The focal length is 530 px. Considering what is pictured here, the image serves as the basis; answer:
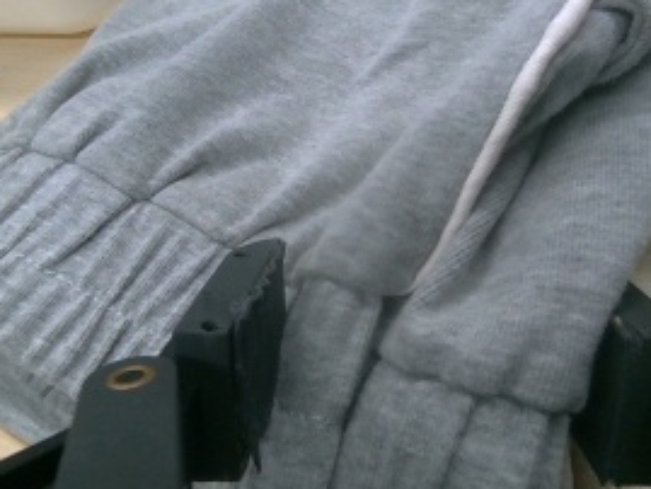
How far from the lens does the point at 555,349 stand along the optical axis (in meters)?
0.075

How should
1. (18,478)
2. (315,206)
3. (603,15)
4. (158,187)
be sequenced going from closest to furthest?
1. (18,478)
2. (603,15)
3. (315,206)
4. (158,187)

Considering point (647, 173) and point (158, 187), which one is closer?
point (647, 173)

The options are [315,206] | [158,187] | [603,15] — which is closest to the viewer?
[603,15]

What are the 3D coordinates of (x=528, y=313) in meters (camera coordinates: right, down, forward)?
(0.031, 0.010, 0.077)

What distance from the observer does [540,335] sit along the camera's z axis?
2.98 inches

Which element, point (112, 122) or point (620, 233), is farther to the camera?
point (112, 122)

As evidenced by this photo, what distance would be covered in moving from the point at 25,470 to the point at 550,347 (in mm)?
70

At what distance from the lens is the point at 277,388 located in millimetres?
95

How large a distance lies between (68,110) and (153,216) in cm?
6.7

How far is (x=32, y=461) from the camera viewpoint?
2.55 inches

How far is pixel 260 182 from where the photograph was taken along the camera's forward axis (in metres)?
0.133

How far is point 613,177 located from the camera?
0.266 feet

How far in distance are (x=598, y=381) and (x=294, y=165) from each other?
0.277 feet

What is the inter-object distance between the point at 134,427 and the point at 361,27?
13.4cm

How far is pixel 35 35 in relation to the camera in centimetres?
26.4

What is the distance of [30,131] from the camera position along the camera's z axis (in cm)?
18.3

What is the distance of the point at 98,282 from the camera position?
5.26 inches

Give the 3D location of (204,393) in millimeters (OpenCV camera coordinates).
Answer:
(-16, 20, 73)

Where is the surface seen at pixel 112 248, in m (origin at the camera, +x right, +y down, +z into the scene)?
(-0.055, 0.001, 0.139)

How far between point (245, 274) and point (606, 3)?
75 millimetres

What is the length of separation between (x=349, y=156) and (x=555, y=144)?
45mm

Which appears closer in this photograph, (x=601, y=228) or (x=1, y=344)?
(x=601, y=228)
